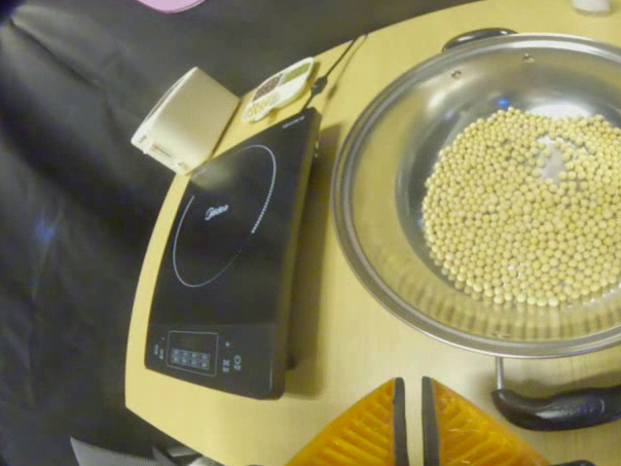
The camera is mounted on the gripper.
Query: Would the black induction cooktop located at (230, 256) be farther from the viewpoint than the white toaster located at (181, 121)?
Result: No.
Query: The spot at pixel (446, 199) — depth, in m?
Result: 0.257 meters.
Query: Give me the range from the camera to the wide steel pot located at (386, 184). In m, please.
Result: 0.260 meters.
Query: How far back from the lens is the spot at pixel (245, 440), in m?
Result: 0.296 meters.
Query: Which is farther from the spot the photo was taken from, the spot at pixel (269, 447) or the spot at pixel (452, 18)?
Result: The spot at pixel (452, 18).
